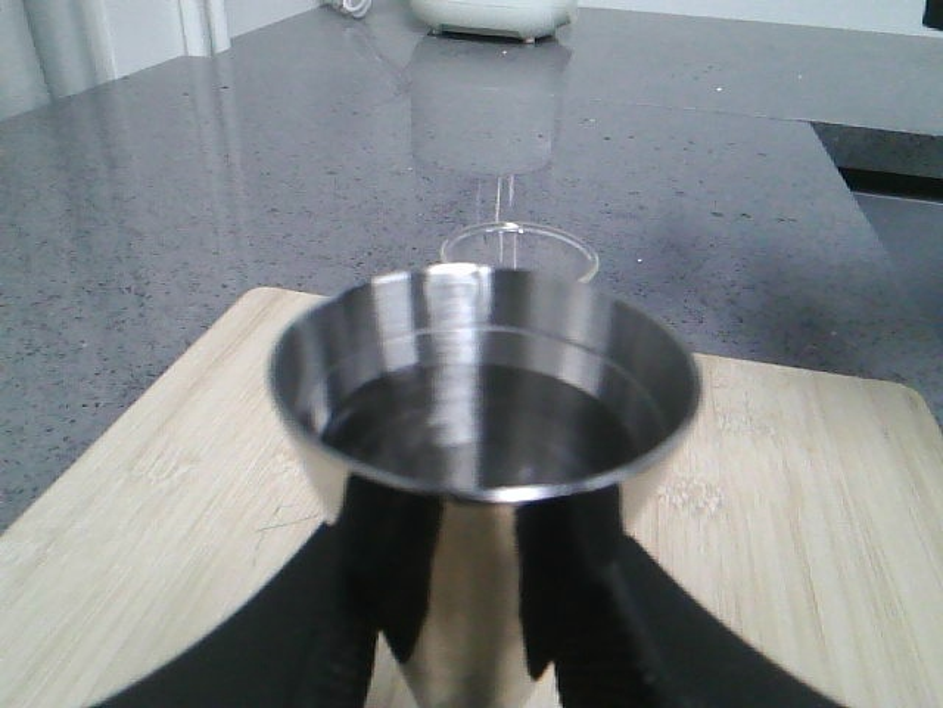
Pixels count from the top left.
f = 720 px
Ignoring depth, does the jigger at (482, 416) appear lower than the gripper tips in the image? no
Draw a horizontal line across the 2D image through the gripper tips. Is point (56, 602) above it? no
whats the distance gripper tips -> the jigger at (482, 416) roughly 2.2 cm
